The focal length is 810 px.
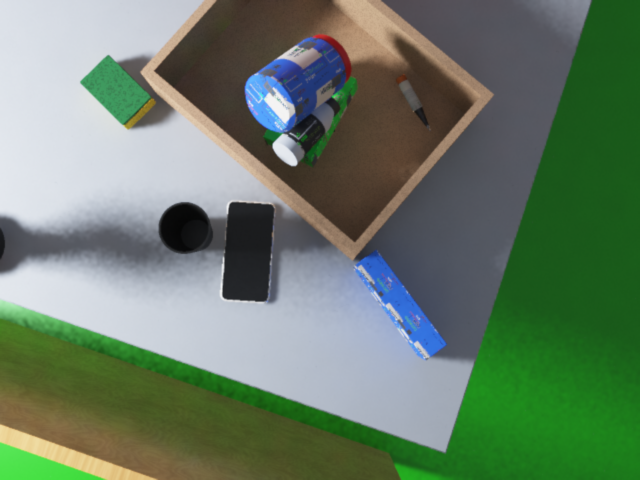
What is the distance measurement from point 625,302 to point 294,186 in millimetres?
1036

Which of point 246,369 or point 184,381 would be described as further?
point 184,381

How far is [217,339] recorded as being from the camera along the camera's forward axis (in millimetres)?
1238

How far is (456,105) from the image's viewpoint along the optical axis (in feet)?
4.127

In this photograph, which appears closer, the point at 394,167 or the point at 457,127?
the point at 457,127

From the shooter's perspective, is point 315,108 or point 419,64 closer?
point 315,108

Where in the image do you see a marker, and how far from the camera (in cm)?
(412, 98), 124.8 cm

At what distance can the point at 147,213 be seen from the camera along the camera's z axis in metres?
1.254

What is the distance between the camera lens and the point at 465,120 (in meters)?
1.143

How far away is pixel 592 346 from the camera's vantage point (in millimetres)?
1912

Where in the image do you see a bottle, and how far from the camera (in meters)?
[306,133], 1.133 meters

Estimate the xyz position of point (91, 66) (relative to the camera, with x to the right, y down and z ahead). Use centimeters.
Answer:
(-35.7, -27.1, 127.3)

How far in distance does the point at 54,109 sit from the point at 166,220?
0.282 meters

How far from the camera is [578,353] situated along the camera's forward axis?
1.911m

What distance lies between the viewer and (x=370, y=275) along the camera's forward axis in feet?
3.776

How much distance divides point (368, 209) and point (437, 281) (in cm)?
15.2

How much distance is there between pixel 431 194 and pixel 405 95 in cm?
15.8

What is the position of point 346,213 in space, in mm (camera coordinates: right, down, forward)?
(41, -41, 1250)

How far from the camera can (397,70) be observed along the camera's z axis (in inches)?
49.94
